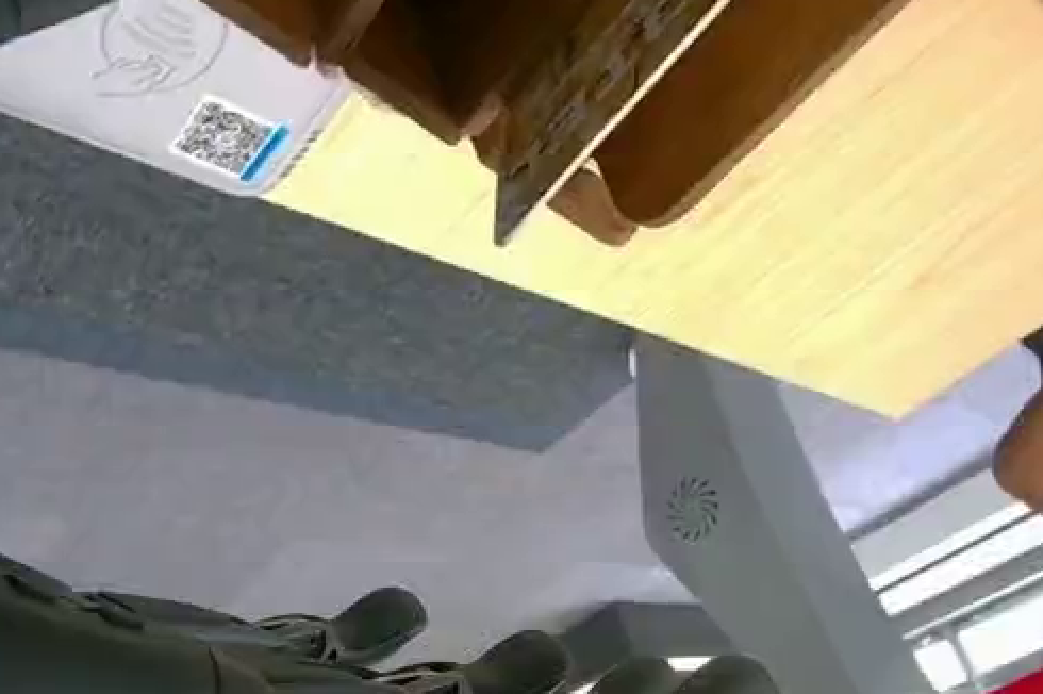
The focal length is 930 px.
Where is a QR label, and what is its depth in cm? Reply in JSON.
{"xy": [230, 139], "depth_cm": 25.2}
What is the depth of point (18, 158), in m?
1.150
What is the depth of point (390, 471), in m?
2.086
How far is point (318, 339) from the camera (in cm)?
161.5
